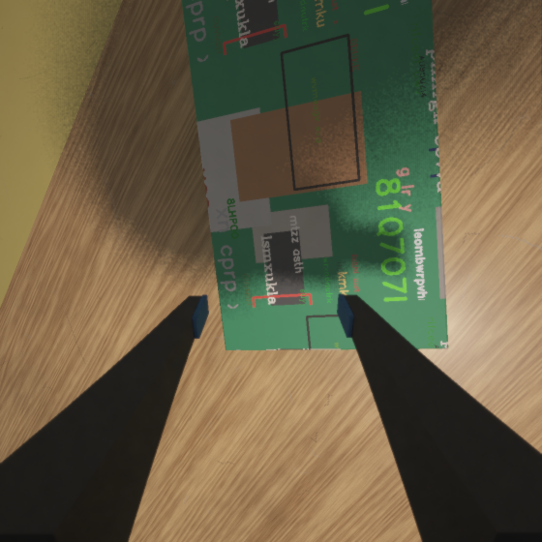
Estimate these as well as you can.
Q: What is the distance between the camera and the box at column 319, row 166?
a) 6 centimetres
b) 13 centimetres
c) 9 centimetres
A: b
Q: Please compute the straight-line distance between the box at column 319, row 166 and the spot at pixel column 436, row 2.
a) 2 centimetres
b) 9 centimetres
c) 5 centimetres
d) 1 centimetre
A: b
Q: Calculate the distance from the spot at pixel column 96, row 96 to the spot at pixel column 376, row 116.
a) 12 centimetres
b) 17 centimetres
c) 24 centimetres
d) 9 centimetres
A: b
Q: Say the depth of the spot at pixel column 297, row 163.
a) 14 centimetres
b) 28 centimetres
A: a
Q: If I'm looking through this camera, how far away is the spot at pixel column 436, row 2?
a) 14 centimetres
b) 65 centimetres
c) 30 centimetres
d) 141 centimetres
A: a
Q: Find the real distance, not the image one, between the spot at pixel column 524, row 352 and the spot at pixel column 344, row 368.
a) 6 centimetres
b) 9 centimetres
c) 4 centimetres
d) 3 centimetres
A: b
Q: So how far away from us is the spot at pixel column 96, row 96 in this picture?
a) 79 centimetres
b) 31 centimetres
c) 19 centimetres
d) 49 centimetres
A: c
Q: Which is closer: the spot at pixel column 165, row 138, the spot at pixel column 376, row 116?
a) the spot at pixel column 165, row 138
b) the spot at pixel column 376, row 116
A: b
